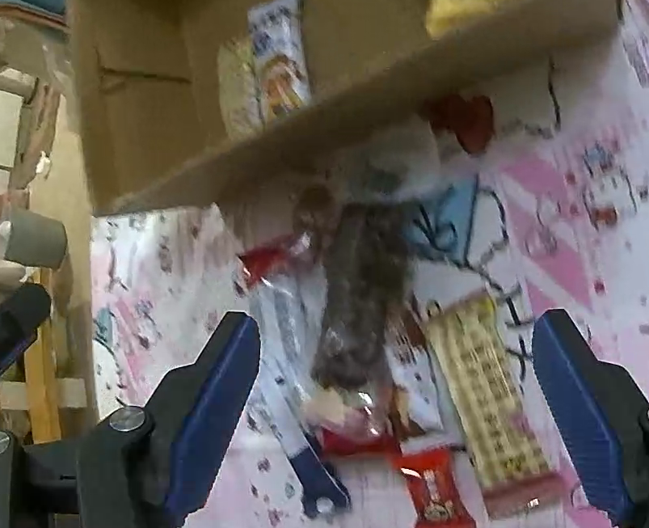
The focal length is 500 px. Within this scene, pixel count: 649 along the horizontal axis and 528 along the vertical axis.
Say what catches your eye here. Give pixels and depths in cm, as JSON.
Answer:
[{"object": "white-and-blue pack", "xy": [295, 406], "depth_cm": 25.9}, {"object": "beige wafer bar", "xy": [497, 406], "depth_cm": 19.2}, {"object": "dark brown pack", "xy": [360, 301], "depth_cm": 23.1}, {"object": "white snack pack", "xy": [279, 54], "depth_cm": 27.7}, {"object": "small red candy", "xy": [440, 491], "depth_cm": 20.1}, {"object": "open cardboard box", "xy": [133, 58], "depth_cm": 30.7}]

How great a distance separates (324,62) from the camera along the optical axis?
272 mm

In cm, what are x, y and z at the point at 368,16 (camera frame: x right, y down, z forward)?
(2.2, -13.7, 25.2)

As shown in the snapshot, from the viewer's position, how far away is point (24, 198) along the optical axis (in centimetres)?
212.3

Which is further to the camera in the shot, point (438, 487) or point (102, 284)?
point (102, 284)

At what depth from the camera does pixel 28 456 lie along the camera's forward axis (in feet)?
0.259

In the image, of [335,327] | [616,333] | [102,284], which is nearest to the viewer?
[616,333]

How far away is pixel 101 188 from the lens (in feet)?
0.893

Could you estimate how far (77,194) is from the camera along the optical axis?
167.7cm

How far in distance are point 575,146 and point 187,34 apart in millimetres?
292

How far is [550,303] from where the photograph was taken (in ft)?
0.631

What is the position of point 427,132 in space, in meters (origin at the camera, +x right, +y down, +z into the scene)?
(0.049, -0.063, 0.230)

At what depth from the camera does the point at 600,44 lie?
18.6 cm

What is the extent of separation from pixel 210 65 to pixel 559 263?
27.0cm

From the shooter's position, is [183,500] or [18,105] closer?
[183,500]

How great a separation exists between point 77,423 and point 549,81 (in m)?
1.686

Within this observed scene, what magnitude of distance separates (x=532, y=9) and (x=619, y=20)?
0.078 m

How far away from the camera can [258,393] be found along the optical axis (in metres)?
0.291
